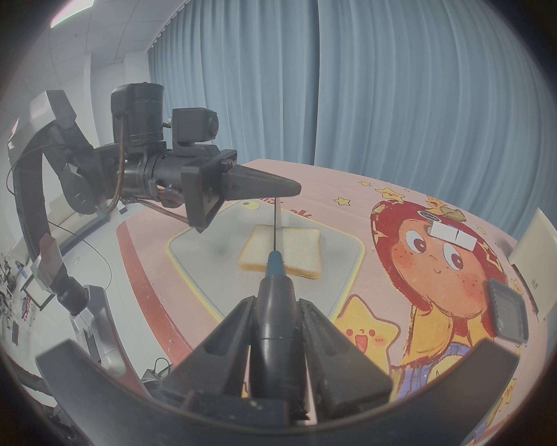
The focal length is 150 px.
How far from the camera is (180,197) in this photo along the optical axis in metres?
0.120

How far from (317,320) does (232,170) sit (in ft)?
0.446

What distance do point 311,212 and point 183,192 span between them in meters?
0.222

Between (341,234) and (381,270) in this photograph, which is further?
(341,234)

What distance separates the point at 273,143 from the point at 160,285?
1.206m

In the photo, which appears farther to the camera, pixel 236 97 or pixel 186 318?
pixel 236 97

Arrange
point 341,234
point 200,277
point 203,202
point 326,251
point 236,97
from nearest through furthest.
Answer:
point 203,202
point 200,277
point 326,251
point 341,234
point 236,97

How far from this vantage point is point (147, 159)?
110 mm

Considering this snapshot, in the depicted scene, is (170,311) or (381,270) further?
(381,270)

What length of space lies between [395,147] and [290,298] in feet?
3.299

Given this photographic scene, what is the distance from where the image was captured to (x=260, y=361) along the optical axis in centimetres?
5.2

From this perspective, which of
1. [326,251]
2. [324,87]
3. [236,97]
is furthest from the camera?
[236,97]

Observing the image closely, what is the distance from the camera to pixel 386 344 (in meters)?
0.097

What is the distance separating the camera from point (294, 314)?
0.067 m

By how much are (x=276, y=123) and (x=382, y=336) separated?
4.073 ft

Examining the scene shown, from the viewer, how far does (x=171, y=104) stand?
150.1cm

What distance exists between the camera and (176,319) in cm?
12.2

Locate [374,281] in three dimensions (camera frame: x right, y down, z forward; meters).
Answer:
(0.115, 0.069, 0.154)

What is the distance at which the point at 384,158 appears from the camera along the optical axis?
732 millimetres

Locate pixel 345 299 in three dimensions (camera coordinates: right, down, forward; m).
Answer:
(0.071, 0.080, 0.141)

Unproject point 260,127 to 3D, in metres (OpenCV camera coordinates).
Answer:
(-0.141, -0.777, 1.087)

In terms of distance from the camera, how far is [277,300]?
69 mm

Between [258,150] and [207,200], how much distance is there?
51.78 inches
